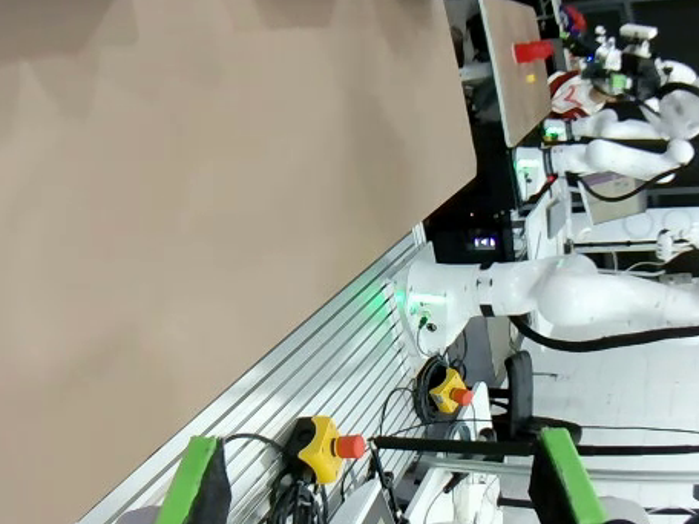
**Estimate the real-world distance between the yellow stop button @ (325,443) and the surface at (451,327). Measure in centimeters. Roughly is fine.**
47 cm or so.

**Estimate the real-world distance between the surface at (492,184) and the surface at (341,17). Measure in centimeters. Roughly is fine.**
143 cm or so.

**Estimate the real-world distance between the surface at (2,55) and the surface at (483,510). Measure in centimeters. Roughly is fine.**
141 cm or so.

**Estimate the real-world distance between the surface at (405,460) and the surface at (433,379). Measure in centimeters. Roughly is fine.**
22 cm or so.

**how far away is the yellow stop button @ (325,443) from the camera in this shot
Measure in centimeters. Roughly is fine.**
Looks like 78 cm.

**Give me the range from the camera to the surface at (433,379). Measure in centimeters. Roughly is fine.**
122 cm, roughly.

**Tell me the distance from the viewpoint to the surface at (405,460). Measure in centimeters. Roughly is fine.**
About 107 cm.

